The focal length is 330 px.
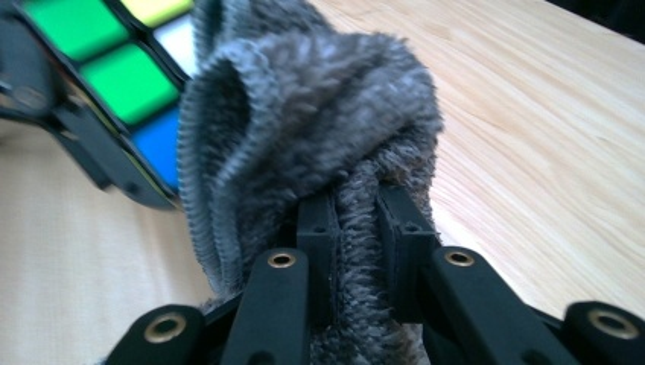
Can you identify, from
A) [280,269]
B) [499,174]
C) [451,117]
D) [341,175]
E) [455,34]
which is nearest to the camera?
[280,269]

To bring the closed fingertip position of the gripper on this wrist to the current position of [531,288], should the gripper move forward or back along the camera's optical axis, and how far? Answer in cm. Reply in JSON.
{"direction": "forward", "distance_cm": 6.9}

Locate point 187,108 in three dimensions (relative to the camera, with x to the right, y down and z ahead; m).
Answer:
(-0.031, -0.017, 0.076)

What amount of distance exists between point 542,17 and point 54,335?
53.2 cm

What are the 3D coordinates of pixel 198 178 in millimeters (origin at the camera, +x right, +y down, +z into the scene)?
(-30, -1, 82)

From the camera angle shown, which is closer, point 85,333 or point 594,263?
point 85,333

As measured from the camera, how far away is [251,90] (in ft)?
0.232

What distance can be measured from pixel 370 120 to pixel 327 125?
0.037 feet

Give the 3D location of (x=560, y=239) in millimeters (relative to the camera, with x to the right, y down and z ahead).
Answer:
(147, 35, 202)

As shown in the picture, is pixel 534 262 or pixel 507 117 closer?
pixel 534 262

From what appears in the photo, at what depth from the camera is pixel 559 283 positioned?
18.4 centimetres

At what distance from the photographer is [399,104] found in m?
0.087

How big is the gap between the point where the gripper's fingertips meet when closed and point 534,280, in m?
0.141

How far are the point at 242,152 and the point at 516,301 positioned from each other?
62mm

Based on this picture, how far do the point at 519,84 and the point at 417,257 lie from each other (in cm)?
30.2

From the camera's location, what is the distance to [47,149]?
0.239 meters

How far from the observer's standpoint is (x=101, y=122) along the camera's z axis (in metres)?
0.101

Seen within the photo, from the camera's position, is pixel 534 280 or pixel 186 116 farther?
pixel 534 280

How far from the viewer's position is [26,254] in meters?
0.187

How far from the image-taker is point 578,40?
36.0cm

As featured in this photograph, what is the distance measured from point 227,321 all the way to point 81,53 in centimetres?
9.4

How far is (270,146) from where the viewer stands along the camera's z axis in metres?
0.077

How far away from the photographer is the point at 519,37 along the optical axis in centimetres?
36.1

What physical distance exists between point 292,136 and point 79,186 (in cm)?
20.8

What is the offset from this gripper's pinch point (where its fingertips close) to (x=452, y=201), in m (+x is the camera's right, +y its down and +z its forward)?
(0.077, 0.006, 0.106)

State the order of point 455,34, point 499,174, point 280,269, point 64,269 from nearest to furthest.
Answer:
point 280,269
point 64,269
point 499,174
point 455,34

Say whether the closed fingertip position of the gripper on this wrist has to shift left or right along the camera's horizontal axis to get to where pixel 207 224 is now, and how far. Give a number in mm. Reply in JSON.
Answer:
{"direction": "left", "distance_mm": 39}
